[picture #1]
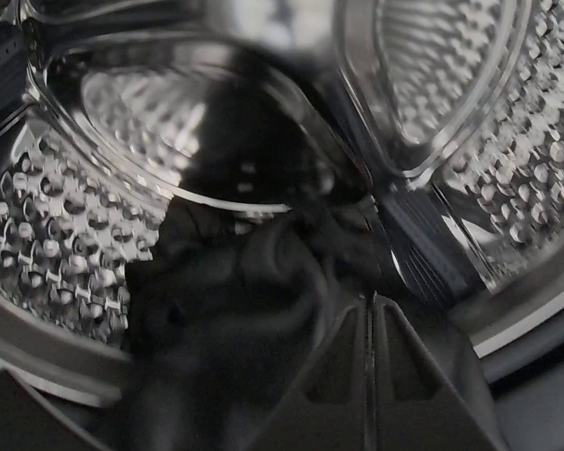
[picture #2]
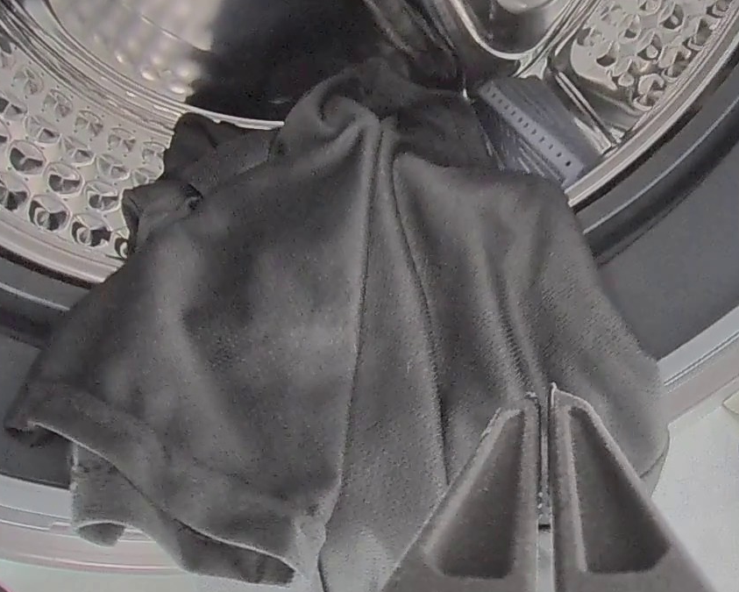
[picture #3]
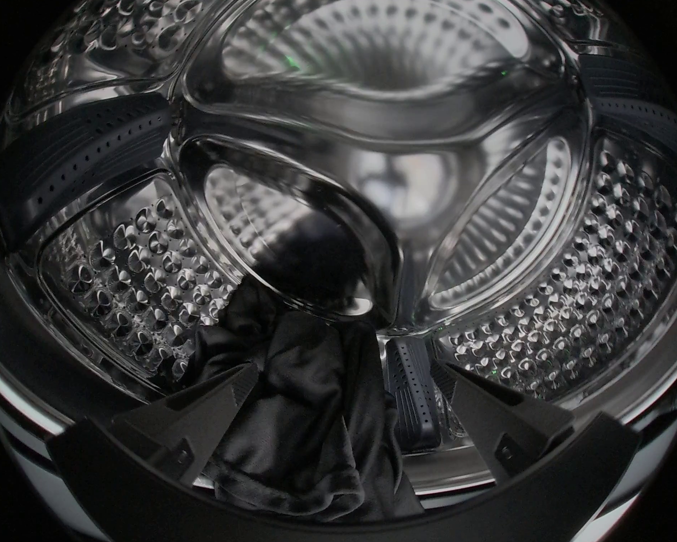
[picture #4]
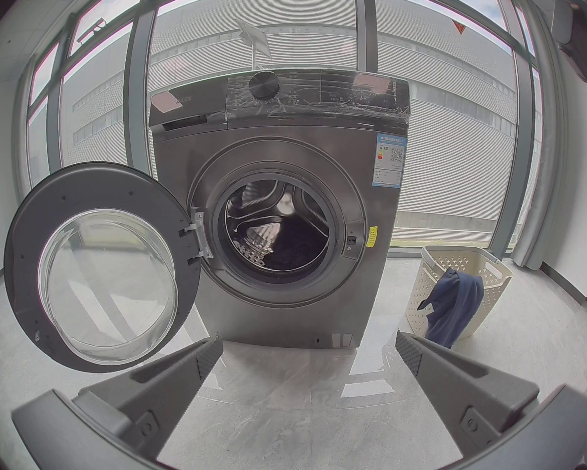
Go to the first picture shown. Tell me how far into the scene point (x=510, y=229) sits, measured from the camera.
I'd say 7.6 inches.

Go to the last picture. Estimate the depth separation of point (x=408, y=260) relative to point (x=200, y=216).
My estimate is 29.9 inches.

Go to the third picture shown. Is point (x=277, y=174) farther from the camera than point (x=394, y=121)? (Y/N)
Y

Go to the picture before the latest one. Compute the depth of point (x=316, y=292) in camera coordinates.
Point (x=316, y=292) sits about 10.9 inches away.

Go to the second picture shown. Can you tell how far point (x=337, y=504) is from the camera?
About 6.0 inches from the camera.

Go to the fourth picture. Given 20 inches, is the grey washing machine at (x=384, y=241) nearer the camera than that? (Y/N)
Y

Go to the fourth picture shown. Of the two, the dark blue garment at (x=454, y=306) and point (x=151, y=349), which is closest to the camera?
Point (x=151, y=349) is nearer the lens.

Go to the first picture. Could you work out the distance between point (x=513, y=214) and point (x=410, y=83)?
~6.7 inches

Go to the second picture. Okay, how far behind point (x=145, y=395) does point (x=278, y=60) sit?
It's 7.3 inches deeper.

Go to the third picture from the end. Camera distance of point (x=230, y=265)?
Approximately 7.0 inches.

